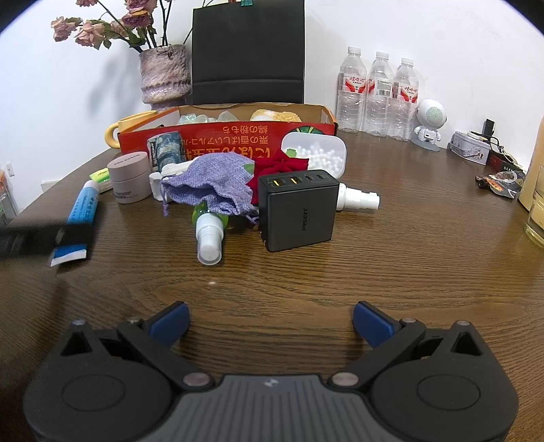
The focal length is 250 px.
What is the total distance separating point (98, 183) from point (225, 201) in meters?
0.23

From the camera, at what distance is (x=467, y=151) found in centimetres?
48.3

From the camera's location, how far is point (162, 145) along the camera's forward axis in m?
0.28

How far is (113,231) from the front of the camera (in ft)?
0.74

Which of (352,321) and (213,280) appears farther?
(213,280)

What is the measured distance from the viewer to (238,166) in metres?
0.26

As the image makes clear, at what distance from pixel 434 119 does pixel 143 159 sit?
61.6cm

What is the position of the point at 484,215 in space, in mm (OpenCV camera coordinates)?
(300, -41, 264)

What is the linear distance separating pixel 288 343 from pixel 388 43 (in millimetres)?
675

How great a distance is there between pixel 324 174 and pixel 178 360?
0.563ft

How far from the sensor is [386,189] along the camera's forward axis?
0.30 metres

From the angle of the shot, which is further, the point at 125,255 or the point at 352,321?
the point at 125,255

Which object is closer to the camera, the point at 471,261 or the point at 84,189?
the point at 471,261

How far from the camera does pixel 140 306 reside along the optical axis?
0.506 ft

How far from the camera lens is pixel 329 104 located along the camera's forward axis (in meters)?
0.56

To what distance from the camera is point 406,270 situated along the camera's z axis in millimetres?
184

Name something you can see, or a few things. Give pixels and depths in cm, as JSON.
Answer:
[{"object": "black charger block", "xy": [299, 214], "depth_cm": 18.5}, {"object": "patterned small pack", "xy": [166, 147], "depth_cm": 28.7}, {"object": "red fabric flower", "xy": [279, 168], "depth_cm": 20.8}, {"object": "red cardboard box", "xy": [224, 139], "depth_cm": 30.6}, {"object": "purple drawstring pouch", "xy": [213, 183], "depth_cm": 19.8}, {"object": "green spray bottle", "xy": [209, 234], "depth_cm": 17.9}]

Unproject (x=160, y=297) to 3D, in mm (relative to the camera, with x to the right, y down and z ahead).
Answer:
(-79, 37, 162)
